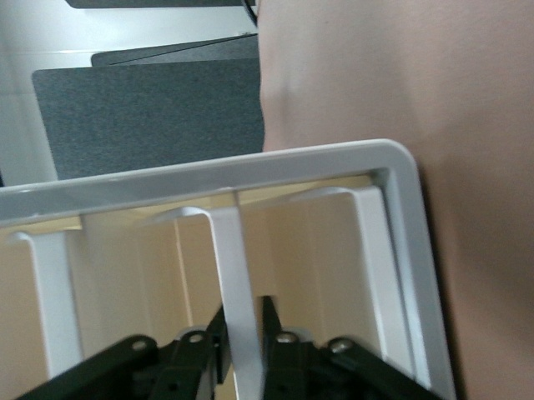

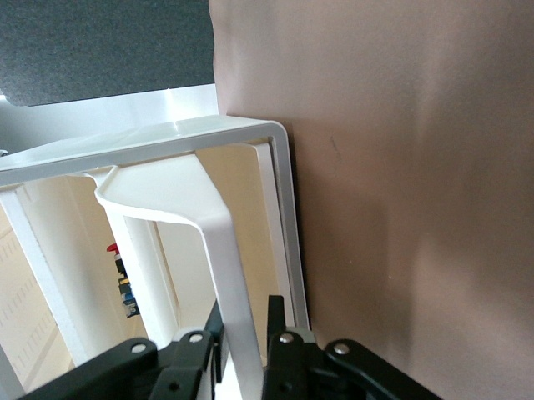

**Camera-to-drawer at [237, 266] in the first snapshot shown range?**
Approximately 128 mm

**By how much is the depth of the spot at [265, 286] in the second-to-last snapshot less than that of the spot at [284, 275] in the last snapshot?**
127 mm

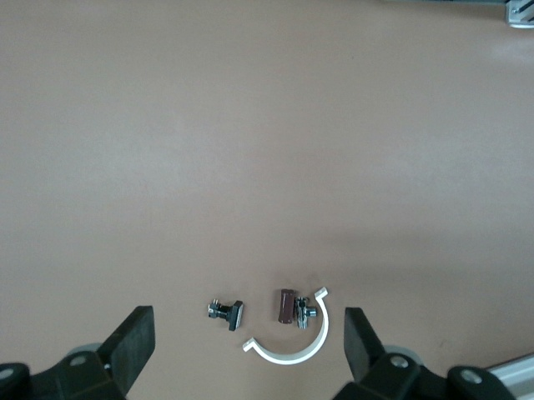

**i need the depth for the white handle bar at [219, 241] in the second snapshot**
Approximately 127 mm

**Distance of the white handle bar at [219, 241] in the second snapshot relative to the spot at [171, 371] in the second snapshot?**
Approximately 48 mm

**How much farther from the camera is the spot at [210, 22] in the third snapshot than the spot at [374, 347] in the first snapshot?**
476 mm

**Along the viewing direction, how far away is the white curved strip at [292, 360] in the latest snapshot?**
Approximately 628 mm

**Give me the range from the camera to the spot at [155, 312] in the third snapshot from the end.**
Approximately 160 mm

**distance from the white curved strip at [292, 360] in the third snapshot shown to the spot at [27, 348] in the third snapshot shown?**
Approximately 518 mm

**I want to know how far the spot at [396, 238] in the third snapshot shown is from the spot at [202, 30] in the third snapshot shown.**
Approximately 555 mm

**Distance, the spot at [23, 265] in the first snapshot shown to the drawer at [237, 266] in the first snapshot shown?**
Approximately 91 mm

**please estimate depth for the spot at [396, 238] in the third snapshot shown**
Approximately 642 mm

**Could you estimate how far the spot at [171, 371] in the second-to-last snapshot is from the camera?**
Approximately 94 mm

